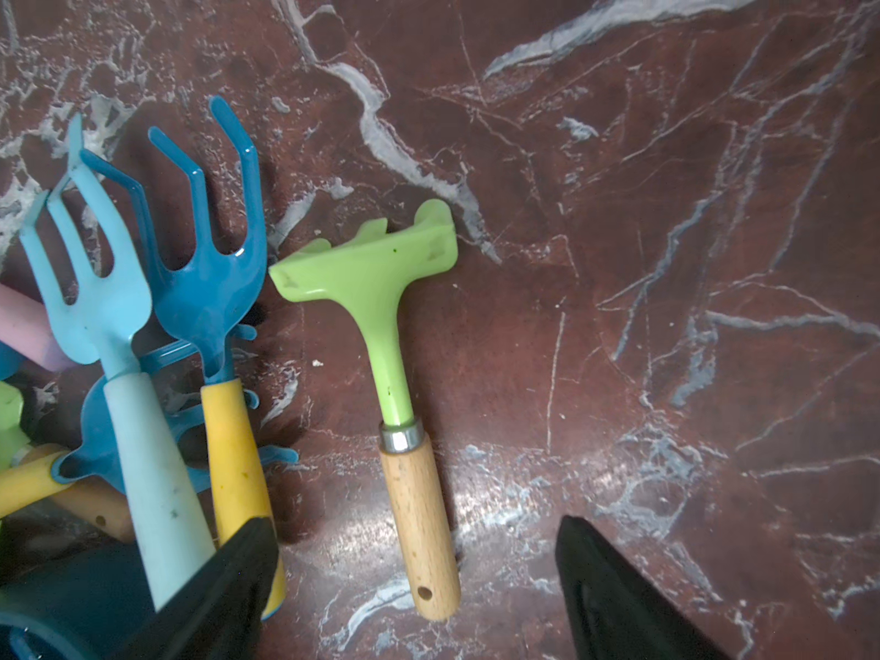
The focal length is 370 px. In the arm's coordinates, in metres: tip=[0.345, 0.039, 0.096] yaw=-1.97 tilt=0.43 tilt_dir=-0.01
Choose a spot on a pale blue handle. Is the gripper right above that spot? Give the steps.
Pale blue handle: pixel (175, 544)
Spot straight below the gripper: (446, 425)
Offset right in the picture ≈ -0.109 m
Offset up in the picture ≈ -0.040 m
Picture right, in the arm's axes = (cos(yaw), sin(yaw)) = (cos(-1.97), sin(-1.97)) = (-0.389, -0.921)
Picture up, in the arm's axes = (-sin(yaw), cos(yaw)) = (0.921, -0.389)
Move = offset right × picture right + offset up × picture up = -0.109 × (-0.389, -0.921) + (-0.040) × (0.921, -0.389) = (0.006, 0.116) m
Goal = tip + move = (0.345, 0.039) + (0.006, 0.116) = (0.351, 0.155) m
Distance to move = √(0.006² + 0.116²) = 0.116 m
Lined up (within 0.02 m)? 0.116 ≥ 0.02, so no
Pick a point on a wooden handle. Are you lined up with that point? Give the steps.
Wooden handle: pixel (410, 471)
Spot straight below the gripper: (446, 425)
Offset right in the picture ≈ -0.012 m
Offset up in the picture ≈ -0.010 m
Picture right, in the arm's axes = (cos(yaw), sin(yaw)) = (cos(-1.97), sin(-1.97)) = (-0.389, -0.921)
Picture up, in the arm's axes = (-sin(yaw), cos(yaw)) = (0.921, -0.389)
Move = offset right × picture right + offset up × picture up = -0.012 × (-0.389, -0.921) + (-0.010) × (0.921, -0.389) = (-0.005, 0.015) m
Goal = tip + move = (0.345, 0.039) + (-0.005, 0.015) = (0.340, 0.054) m
Distance to move = √((-0.005)² + 0.015²) = 0.016 m
Lined up (within 0.02 m)? 0.016 < 0.02, so yes
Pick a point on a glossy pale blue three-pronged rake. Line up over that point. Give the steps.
Glossy pale blue three-pronged rake: pixel (94, 324)
Spot straight below the gripper: (446, 425)
Offset right in the picture ≈ -0.166 m
Offset up in the picture ≈ 0.045 m
Picture right, in the arm's axes = (cos(yaw), sin(yaw)) = (cos(-1.97), sin(-1.97)) = (-0.389, -0.921)
Picture up, in the arm's axes = (-sin(yaw), cos(yaw)) = (0.921, -0.389)
Move = offset right × picture right + offset up × picture up = -0.166 × (-0.389, -0.921) + 0.045 × (0.921, -0.389) = (0.106, 0.135) m
Goal = tip + move = (0.345, 0.039) + (0.106, 0.135) = (0.451, 0.174) m
Distance to move = √(0.106² + 0.135²) = 0.172 m
Already lined up (within 0.02 m)? 0.172 ≥ 0.02, so no
